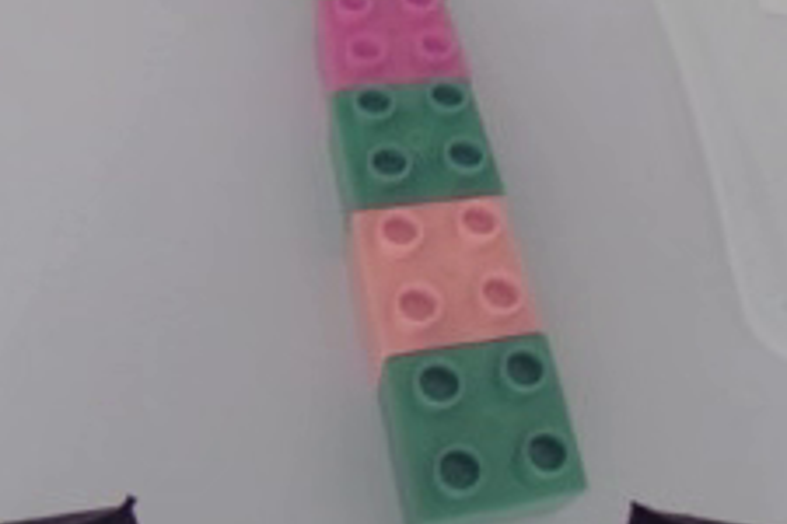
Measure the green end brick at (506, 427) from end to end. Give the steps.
Actual size ≈ 3.3 cm
Edge pixels: (393, 450), (568, 415)
Size in the image = sqrt((568 - 393)^2 + (450 - 415)^2) = 178 px
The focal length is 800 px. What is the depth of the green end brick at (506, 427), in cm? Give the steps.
Distance from the camera = focal length * actual size / size in the image = 800 * 3.3 / 178 = 14.8 cm
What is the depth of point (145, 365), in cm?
16.1
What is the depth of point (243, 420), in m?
0.16
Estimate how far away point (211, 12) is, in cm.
20.3
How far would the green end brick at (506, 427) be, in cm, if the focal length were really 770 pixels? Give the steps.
Distance from the camera = focal length * actual size / size in the image = 770 * 3.3 / 178 = 14.3 cm
